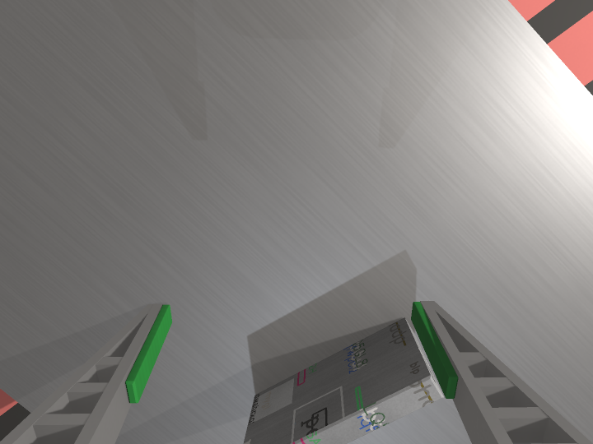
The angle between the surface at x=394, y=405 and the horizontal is 0 degrees.
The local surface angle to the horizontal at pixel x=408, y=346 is 90 degrees.
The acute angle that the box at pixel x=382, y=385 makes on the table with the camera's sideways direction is 31 degrees.
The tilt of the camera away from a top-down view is 13 degrees.
